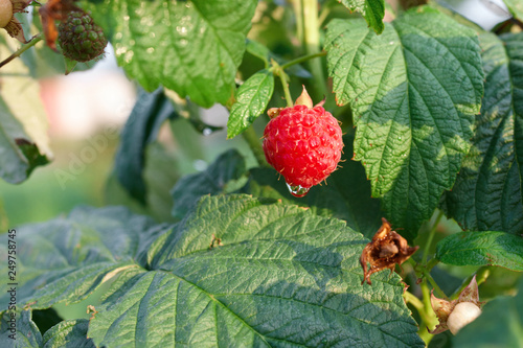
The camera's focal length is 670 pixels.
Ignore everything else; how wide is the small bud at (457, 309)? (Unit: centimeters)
Maybe 1.1 centimeters.
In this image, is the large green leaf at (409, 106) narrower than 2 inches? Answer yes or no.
Yes.
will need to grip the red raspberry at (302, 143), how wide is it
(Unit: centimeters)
That'd be about 2.1 centimeters.
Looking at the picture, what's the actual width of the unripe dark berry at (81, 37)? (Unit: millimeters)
12 millimeters
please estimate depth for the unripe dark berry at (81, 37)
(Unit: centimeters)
That's 16.4 centimeters.
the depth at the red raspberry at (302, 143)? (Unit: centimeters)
Its depth is about 18.0 centimeters.
